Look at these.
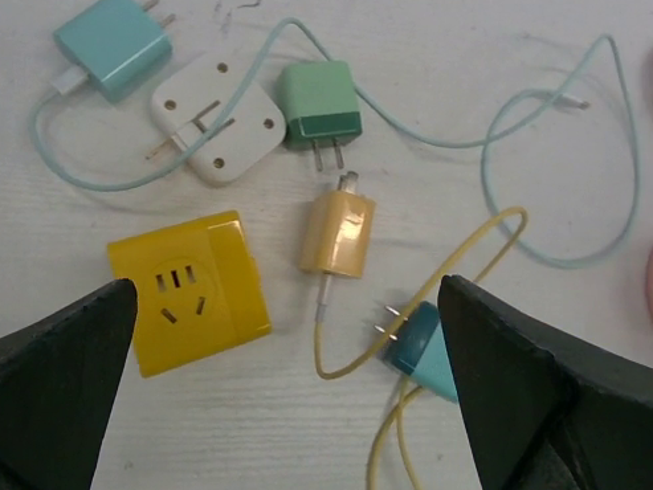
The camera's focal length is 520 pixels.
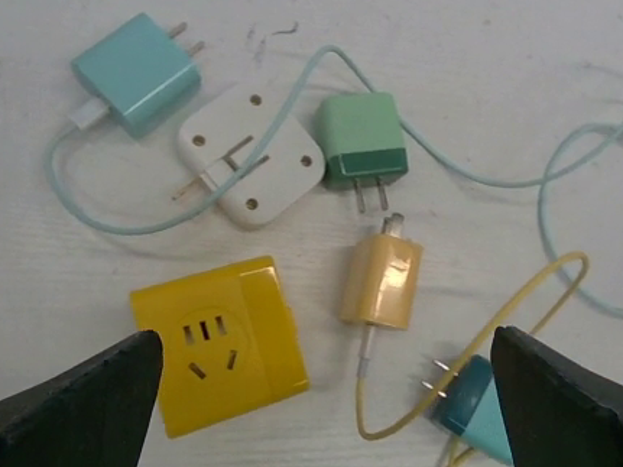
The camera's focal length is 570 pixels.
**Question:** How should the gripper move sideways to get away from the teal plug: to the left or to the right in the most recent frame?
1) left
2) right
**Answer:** 2

